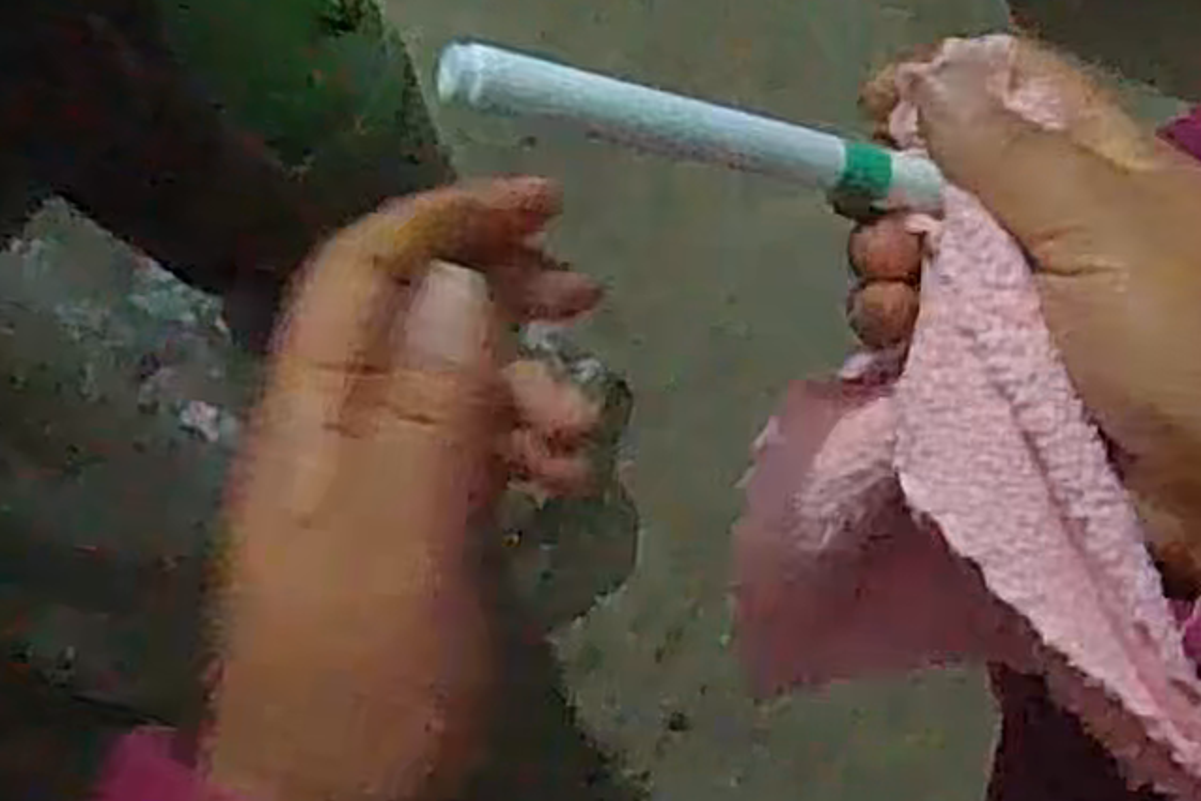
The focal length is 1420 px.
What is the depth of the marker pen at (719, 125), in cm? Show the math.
Opposite edges: (437, 70), (942, 196)
Actual size parallel to the image plane ≈ 10.6 cm
Apparent size = √((942 − 437)² + (196 − 70)²) = 520 px
Depth = focal length × actual size / apparent size = 1420 × 10.6 / 520 = 28.9 cm
